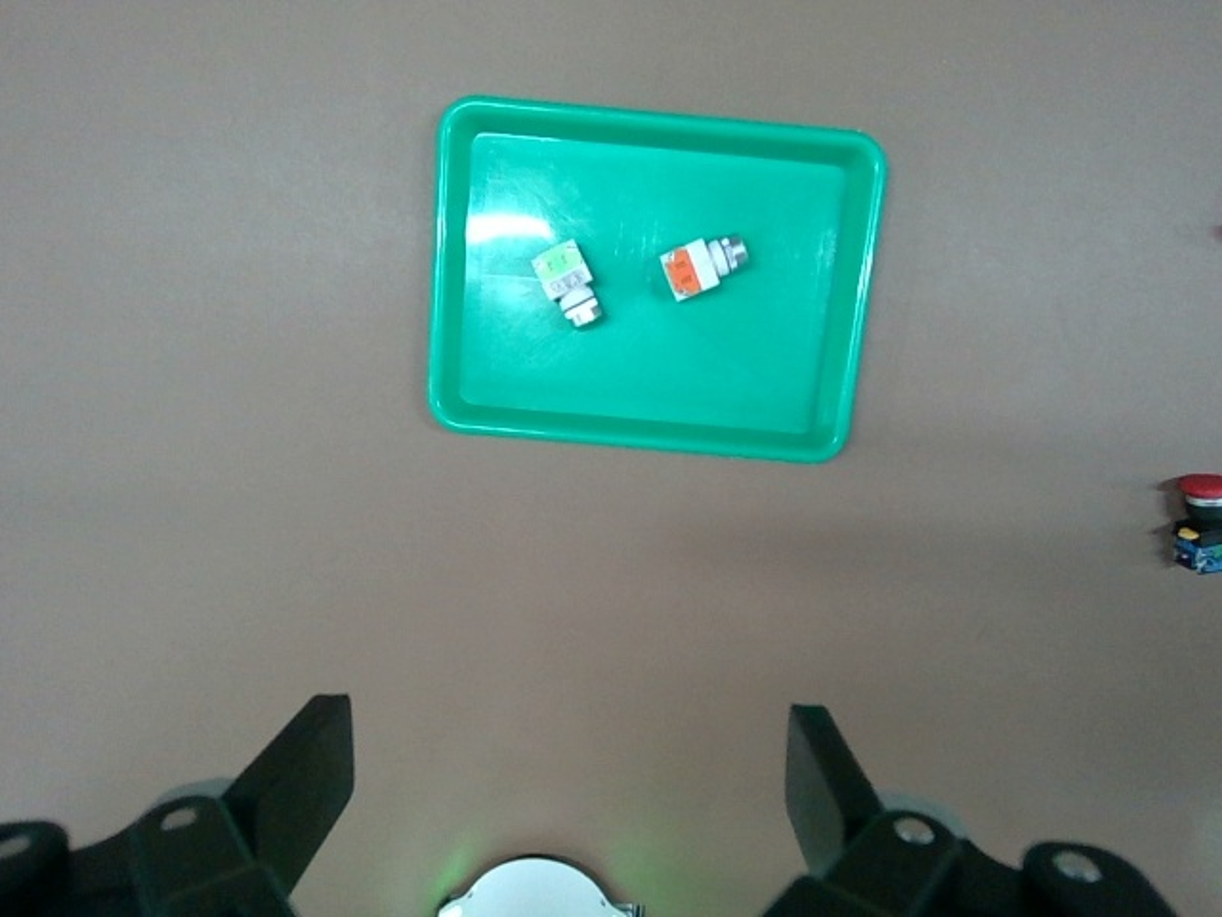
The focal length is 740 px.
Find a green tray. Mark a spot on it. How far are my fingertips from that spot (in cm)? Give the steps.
Where the fingertips would meet: pixel (570, 746), depth ≈ 16.4 cm
Green tray: pixel (745, 367), depth ≈ 60.6 cm
Ahead = object depth - fingertip depth = 60.6 - 16.4 = 44.2 cm
Right of the fingertips ≈ 11.5 cm
Down from the fingertips ≈ -14.3 cm
Straight-line distance = √(ahead² + right² + down²) = √(44.2² + 11.5² + (-14.3)²) = 47.9 cm
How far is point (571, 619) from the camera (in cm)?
64.9
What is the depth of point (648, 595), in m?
0.64
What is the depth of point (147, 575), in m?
0.64
